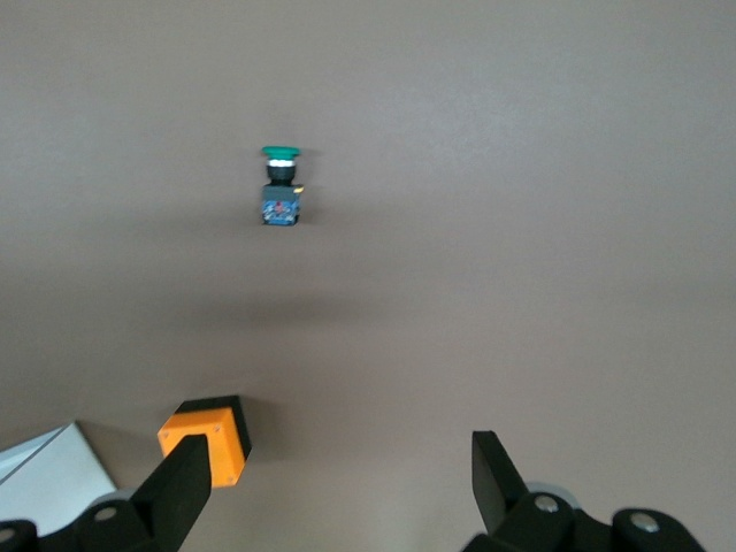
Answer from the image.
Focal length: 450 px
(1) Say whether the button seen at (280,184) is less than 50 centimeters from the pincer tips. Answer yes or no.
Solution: Yes
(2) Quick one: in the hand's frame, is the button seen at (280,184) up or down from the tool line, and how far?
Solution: Up: 12.0 centimeters
